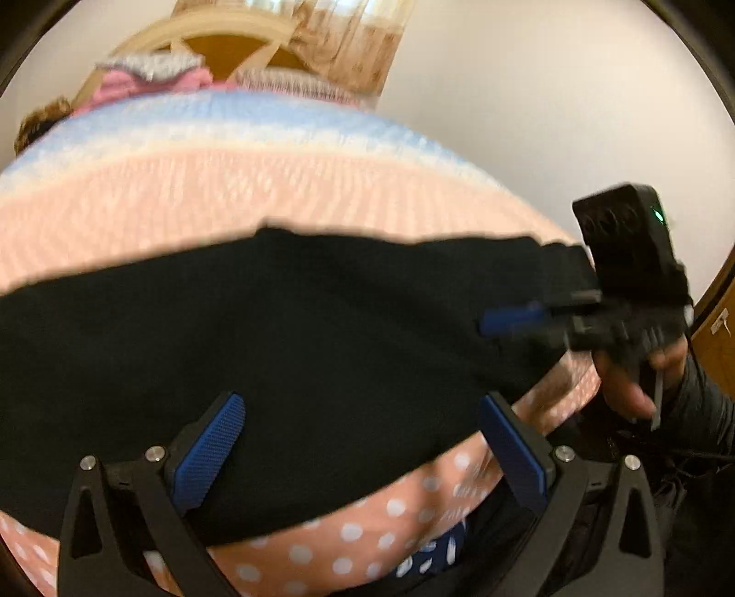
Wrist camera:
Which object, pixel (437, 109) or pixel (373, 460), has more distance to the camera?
pixel (437, 109)
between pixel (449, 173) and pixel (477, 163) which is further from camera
pixel (477, 163)
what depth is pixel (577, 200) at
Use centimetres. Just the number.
16.7
